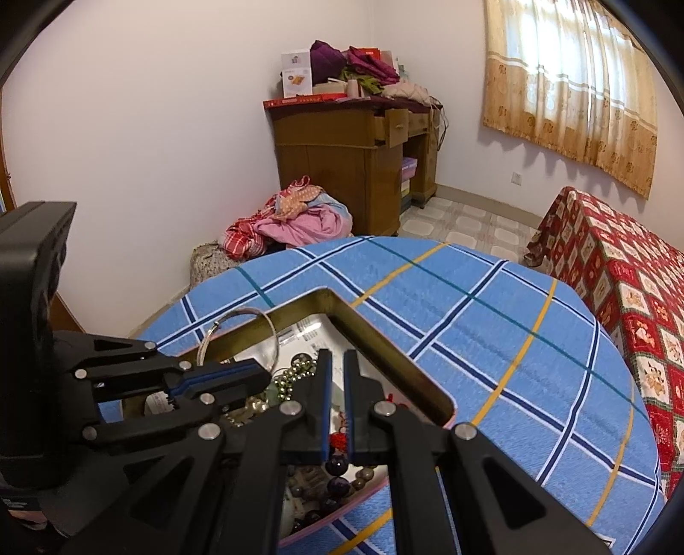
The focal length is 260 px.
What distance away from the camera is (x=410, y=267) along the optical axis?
0.938ft

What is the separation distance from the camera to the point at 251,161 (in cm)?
111.7

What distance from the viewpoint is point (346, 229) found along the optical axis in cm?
112.3

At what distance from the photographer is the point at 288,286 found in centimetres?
27.5

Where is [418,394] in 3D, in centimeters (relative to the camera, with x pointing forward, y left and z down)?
(16.4, -5.8, 7.1)

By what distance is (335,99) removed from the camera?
0.863 metres

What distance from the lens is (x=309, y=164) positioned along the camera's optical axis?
3.775 feet

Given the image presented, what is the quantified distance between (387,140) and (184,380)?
3.554 feet

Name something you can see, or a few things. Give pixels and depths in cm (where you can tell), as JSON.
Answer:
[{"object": "wooden desk", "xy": [355, 149], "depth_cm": 97.6}, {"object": "gold metal box", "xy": [384, 341], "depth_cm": 17.7}, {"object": "blue plaid cloth", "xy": [491, 320], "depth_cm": 21.9}, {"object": "silver bangle", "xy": [239, 315]}, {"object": "red patterned cover", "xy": [633, 277]}]

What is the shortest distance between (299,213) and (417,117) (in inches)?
36.46

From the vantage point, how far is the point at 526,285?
247 mm

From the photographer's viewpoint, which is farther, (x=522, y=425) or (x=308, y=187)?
(x=308, y=187)

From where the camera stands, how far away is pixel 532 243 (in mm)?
1066

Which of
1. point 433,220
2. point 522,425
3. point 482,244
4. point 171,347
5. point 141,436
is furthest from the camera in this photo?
point 433,220

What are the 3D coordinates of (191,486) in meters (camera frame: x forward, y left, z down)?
(0.044, 0.035, 0.048)

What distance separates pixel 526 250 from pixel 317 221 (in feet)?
4.409

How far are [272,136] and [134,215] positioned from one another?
78.3 cm

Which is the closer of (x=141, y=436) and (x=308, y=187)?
(x=141, y=436)
